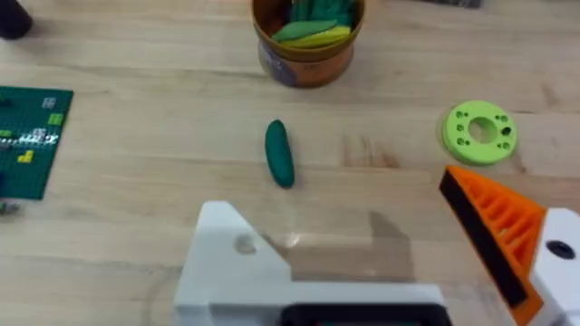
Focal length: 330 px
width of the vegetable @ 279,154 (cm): 3.3
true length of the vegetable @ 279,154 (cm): 9.0
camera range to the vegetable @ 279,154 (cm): 41.1
